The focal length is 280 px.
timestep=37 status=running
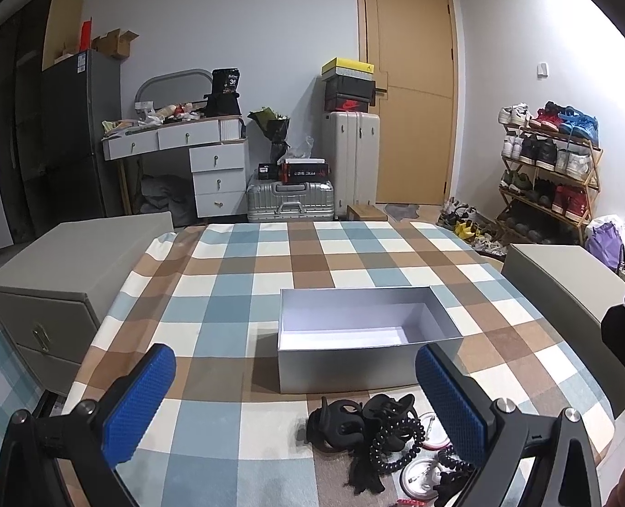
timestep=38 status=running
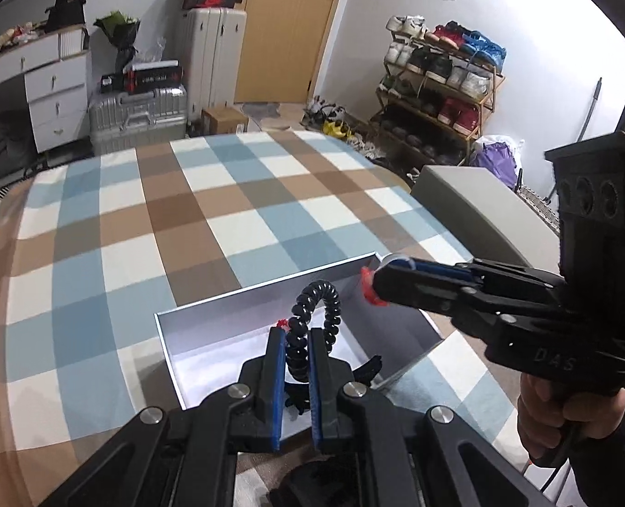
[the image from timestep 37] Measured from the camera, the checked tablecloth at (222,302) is 38.9 cm away.
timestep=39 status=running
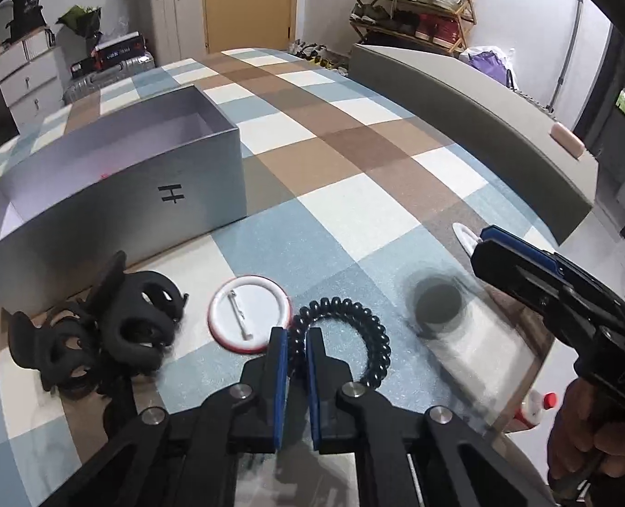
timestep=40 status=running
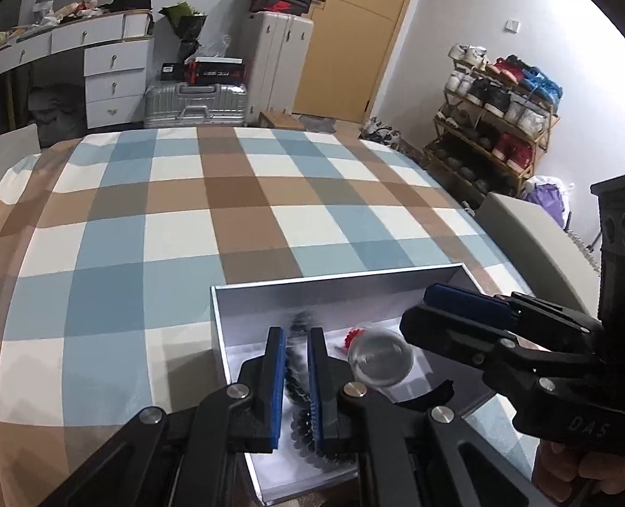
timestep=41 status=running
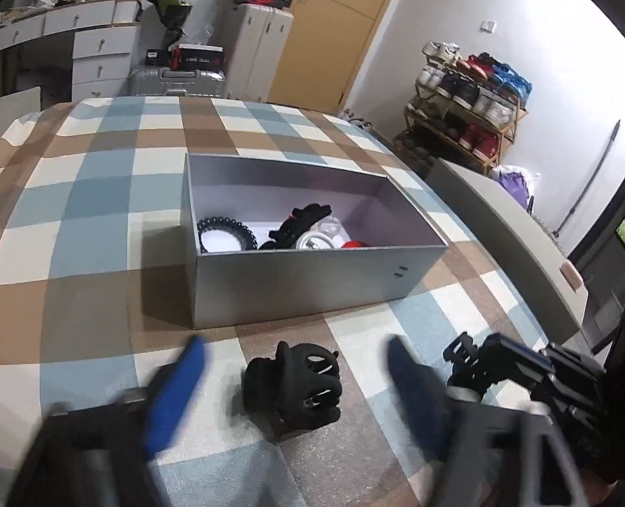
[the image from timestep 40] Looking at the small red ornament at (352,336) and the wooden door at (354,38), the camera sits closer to the small red ornament.
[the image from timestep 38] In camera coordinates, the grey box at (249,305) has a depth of 19.6 cm.
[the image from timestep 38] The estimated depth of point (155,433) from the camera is 5.4 cm.
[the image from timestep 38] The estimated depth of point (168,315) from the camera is 15.5 cm.
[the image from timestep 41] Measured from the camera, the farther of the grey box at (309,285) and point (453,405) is the grey box at (309,285).
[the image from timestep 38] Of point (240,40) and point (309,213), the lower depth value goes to point (309,213).
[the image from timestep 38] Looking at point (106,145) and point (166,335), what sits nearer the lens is point (166,335).
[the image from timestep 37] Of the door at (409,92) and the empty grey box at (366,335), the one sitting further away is the door.
